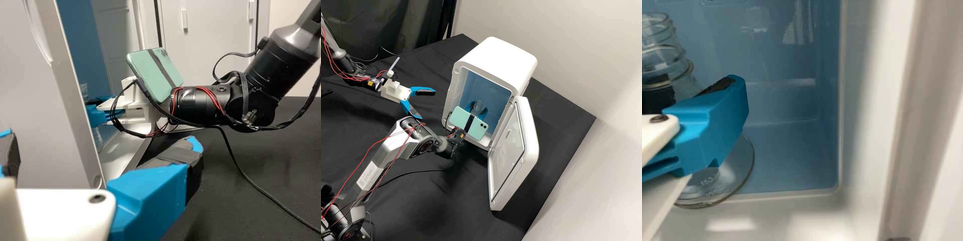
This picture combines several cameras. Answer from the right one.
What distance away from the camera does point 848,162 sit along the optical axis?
0.16 m

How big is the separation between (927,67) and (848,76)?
0.07 meters

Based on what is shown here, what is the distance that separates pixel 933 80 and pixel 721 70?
0.810 feet

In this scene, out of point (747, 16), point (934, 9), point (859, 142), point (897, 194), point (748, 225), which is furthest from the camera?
point (747, 16)

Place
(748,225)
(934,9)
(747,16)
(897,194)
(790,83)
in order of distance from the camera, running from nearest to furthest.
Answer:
(934,9), (897,194), (748,225), (747,16), (790,83)

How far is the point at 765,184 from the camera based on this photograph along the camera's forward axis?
20.5cm

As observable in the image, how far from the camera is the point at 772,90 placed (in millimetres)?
281

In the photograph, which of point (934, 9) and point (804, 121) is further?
point (804, 121)

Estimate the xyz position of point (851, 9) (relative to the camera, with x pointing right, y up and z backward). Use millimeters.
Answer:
(28, 60, -118)

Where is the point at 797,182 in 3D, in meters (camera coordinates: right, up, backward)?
(-0.003, -0.057, -0.204)

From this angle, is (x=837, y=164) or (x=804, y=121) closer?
(x=837, y=164)

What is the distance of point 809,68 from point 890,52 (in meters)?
0.20

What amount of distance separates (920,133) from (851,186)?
86 mm

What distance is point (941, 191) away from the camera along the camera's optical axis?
7.8 cm

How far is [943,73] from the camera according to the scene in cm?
6.7

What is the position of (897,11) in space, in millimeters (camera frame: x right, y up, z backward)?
(31, 35, -70)

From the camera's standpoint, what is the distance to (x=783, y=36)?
0.821 ft

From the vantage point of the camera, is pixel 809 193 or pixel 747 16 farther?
pixel 747 16

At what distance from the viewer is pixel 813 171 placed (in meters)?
0.21

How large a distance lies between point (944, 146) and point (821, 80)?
0.20 m

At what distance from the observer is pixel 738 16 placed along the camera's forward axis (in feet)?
0.78

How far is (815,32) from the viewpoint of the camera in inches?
9.70

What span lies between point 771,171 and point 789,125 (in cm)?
9.0
